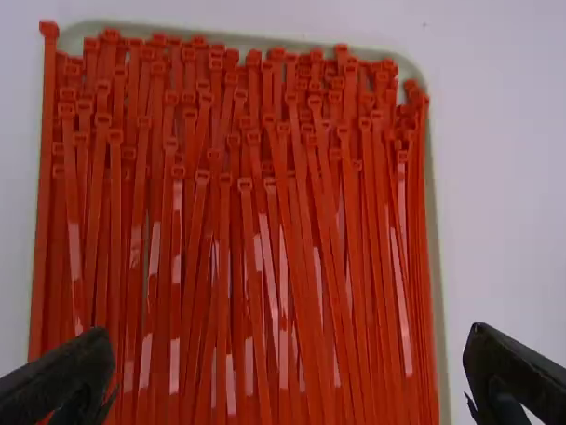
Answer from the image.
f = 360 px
Point <181, 16> sits 25.1 cm from the camera.
Measured point to point, point <311, 343> and point <135, 195> are 14.3 cm apart.
The z-distance from the camera to point <260, 75> is 25.1 cm.
From point <260, 75> to point <209, 273> it is 13.8 cm.
In this image, the depth of point <209, 273> is roughly 22.5 cm.
